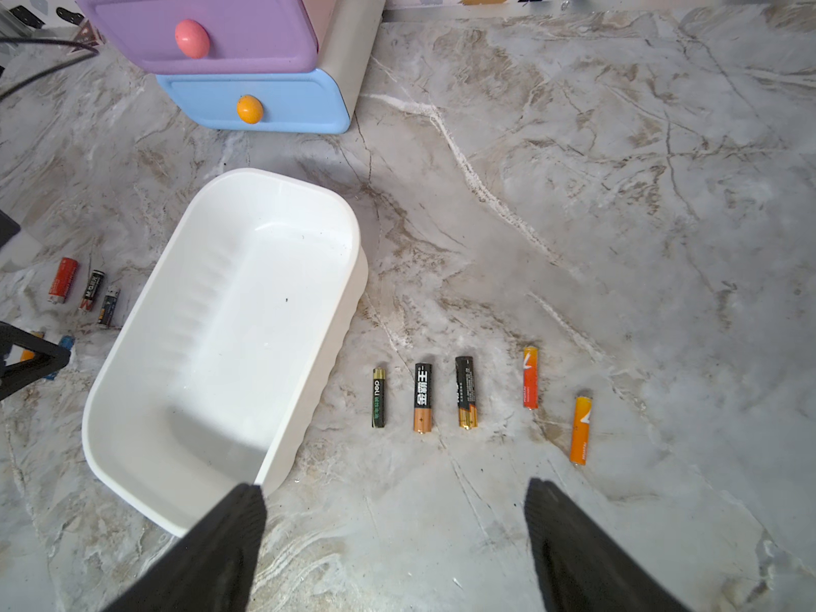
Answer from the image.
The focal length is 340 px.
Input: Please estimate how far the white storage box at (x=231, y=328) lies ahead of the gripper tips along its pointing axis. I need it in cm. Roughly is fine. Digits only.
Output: 22
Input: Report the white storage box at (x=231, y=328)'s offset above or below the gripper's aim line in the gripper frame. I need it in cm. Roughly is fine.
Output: 8 down
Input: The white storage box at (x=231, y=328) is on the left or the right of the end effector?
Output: left
